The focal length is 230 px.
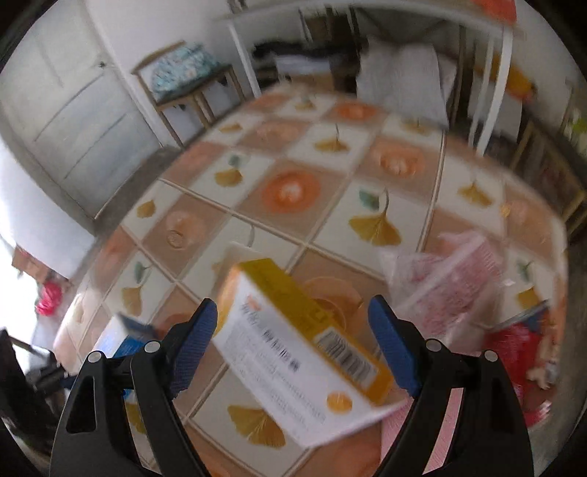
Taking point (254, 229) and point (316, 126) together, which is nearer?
point (254, 229)

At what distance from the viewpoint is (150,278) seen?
0.221 metres

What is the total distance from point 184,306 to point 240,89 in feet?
4.474

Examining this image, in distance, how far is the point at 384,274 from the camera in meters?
0.173

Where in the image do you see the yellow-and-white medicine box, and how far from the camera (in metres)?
(301, 341), 0.104 metres

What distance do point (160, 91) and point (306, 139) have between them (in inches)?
47.95

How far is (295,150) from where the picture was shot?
0.917ft

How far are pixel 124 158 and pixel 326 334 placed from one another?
5.810ft

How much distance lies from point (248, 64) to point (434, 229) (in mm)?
1176

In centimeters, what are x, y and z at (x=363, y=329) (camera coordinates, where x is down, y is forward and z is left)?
(6.6, 15.5, -5.5)

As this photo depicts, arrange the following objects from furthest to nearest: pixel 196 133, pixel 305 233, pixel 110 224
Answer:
1. pixel 196 133
2. pixel 110 224
3. pixel 305 233

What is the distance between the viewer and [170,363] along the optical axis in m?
0.063

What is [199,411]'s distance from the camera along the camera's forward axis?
140mm

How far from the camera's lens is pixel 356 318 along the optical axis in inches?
6.33

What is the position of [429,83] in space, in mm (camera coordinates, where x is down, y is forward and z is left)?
(-809, 777, -711)

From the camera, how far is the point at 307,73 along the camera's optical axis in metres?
0.865

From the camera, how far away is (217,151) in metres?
0.321

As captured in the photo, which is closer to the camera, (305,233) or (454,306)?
(454,306)
